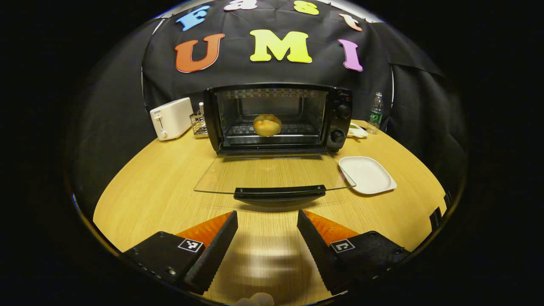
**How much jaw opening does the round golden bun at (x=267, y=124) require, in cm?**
6.3 cm

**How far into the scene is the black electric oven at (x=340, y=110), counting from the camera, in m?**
0.245 m

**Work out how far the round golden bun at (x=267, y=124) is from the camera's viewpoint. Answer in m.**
0.283 m

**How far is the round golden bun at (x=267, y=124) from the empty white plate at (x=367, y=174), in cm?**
26.6 cm

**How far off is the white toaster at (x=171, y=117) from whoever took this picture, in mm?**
371 mm

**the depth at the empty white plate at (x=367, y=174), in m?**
0.253 m

